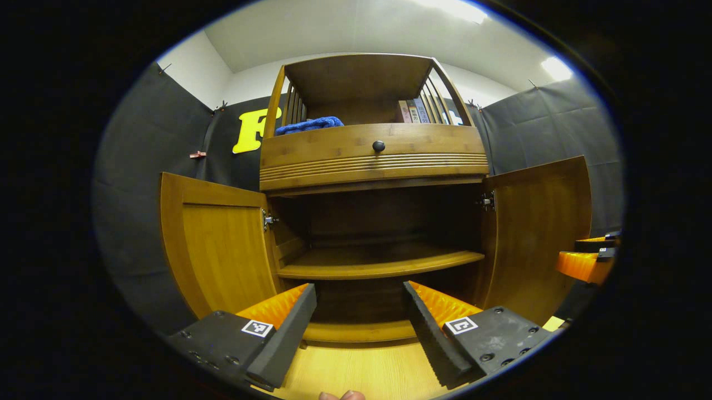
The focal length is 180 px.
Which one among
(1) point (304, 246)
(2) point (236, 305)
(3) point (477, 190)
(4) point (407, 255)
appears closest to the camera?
(2) point (236, 305)

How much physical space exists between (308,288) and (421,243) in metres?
0.54

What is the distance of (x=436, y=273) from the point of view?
671mm

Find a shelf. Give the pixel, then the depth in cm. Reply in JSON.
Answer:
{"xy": [379, 263], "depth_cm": 43.5}

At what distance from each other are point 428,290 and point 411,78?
2.712ft

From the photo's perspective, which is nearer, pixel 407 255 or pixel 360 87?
pixel 407 255

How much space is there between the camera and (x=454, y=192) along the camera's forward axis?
0.53 m

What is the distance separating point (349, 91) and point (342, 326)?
42.50 inches

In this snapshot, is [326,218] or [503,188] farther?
[326,218]

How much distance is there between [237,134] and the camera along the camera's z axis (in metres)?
0.78

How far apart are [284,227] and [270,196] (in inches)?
5.53

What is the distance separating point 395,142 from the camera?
0.37m

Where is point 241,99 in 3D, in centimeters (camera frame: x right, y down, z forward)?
(-77.7, -78.5, 83.6)

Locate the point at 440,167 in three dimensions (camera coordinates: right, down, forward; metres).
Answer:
(0.186, -0.083, 0.355)

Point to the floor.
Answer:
[361, 376]

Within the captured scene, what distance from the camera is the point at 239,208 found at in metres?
0.27

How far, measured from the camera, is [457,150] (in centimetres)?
35.5

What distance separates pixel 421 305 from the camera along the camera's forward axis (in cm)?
9.5

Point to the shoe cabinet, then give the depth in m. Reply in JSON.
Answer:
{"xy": [372, 165], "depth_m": 0.364}

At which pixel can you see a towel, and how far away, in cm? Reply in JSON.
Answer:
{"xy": [308, 124], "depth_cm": 42.4}

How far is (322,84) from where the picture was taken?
1.984 ft
